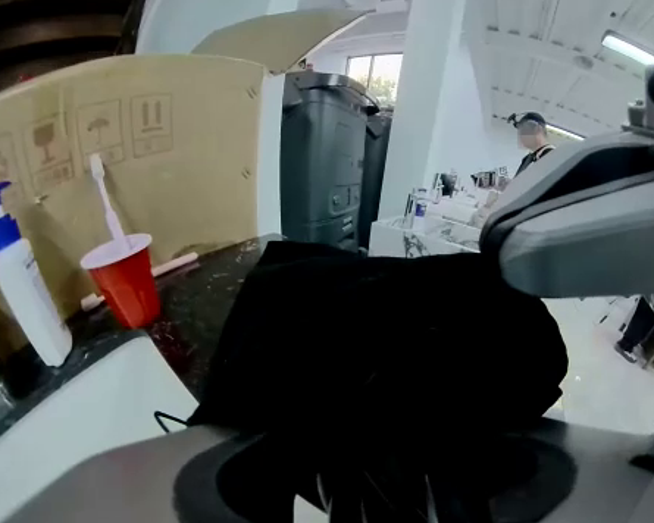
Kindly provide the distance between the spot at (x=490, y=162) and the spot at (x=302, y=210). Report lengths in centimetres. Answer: Approx. 503.2 cm
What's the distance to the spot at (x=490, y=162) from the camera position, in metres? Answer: Approx. 3.890 m
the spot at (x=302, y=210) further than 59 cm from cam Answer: Yes
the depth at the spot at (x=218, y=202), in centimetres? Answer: Approx. 35.1 cm
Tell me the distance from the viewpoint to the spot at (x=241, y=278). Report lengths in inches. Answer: Approx. 11.6 in
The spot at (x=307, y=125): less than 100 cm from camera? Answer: Yes
